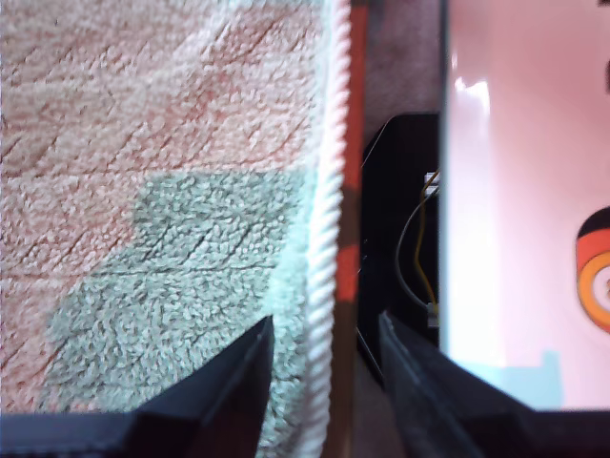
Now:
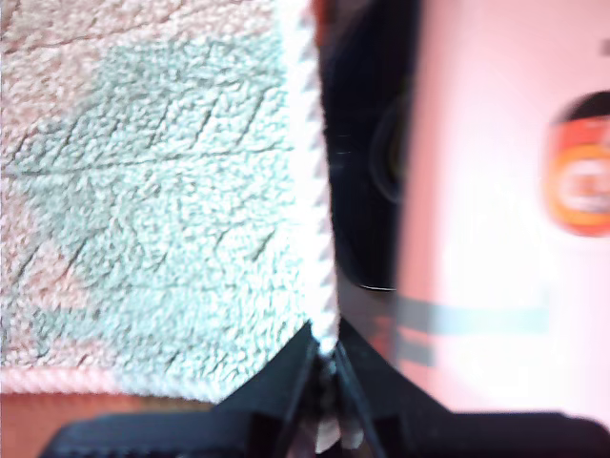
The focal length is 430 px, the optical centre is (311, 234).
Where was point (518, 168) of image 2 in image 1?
[550, 266]
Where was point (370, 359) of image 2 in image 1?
on the gripper
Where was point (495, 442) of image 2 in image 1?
on the gripper
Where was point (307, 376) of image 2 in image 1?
on the gripper
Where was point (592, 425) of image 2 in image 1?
on the gripper
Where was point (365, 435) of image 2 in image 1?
on the gripper
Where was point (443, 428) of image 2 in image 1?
on the gripper
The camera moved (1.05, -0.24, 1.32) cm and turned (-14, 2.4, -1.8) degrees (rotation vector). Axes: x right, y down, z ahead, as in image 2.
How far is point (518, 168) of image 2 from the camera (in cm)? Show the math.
Match in image 1: (550, 266)
Lens distortion: small
With the camera's turn undone = (550, 266) rotated by (14, -2.4, 1.8) degrees = (530, 168)
Disparity in x = 530 − 518 = 12 px
Pixels from centre = 530 − 311 = 219 px
Depth = (focal length × move right − pixels from centre × move ahead) ÷ disparity = (430 × 1.05 − 219 × 1.32) ÷ 12 = (451.5 − 289.08) ÷ 12 = 162.42 ÷ 12 = 13.5 cm
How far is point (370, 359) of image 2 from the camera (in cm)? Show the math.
Match in image 1: it moves with the camera, so can't triangulate
Estimated depth ≈ 10.0 cm
